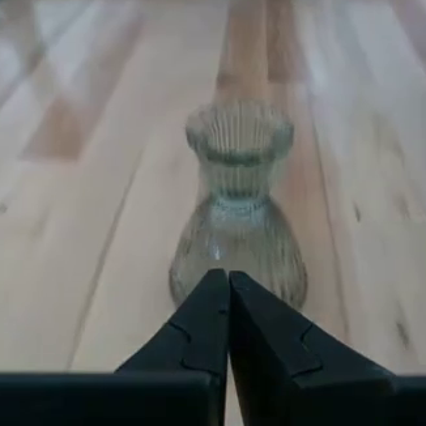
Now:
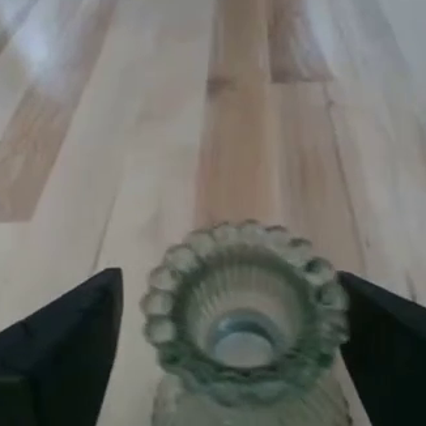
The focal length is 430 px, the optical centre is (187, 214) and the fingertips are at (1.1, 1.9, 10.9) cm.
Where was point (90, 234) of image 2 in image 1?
[125, 171]
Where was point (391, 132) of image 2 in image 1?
[355, 119]
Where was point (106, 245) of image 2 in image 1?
[137, 178]
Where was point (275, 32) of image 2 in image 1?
[272, 47]
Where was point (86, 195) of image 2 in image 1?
[121, 147]
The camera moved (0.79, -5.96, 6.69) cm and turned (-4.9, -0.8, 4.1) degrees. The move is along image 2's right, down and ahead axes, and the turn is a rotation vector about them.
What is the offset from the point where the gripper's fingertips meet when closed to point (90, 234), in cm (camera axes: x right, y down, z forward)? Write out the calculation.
Match in image 1: (125, 171)
Lens distortion: small
Corrected for the turn = (125, 171) rotated by (4.9, 0.8, -4.1) degrees = (126, 138)
Parallax in y = 138 - 234 = -96 px
Pixels from centre = 138 - 214 = -76 px
Depth = (focal length * move down - pixels from centre * move ahead) / parallax = (430 * (-5.96) - (-76) * 6.69) / (-96) = (-2562.8 - (-508.44)) / (-96) = -2054.36 / (-96) = 21.4 cm
Right of the camera = (x - centre x) * depth / focal length = (90 - 187) * 21.4 / 430 = -4.8 cm
Down from the camera = (y - centre y) * depth / focal length = (234 - 214) * 21.4 / 430 = 1.0 cm
Offset = (right, down, depth) - fingertips = (-4.8, 1.0, 21.4) - (1.1, 1.9, 10.9) = (-5.9, -0.9, 10.5) cm
Between the fingers? no
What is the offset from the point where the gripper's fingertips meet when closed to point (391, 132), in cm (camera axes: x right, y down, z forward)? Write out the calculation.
Match in image 1: (355, 119)
Lens distortion: small
Corrected for the turn = (355, 119) rotated by (4.9, 0.8, -4.1) degrees = (357, 66)
Parallax in y = 66 - 132 = -66 px
Pixels from centre = 66 - 214 = -148 px
Depth = (focal length * move down - pixels from centre * move ahead) / parallax = (430 * (-5.96) - (-148) * 6.69) / (-66) = (-2562.8 - (-990.12)) / (-66) = -1572.68 / (-66) = 23.8 cm
Right of the camera = (x - centre x) * depth / focal length = (391 - 187) * 23.8 / 430 = 11.3 cm
Down from the camera = (y - centre y) * depth / focal length = (132 - 214) * 23.8 / 430 = -4.5 cm
Offset = (right, down, depth) - fingertips = (11.3, -4.5, 23.8) - (1.1, 1.9, 10.9) = (10.2, -6.4, 12.9) cm
Between the fingers? no
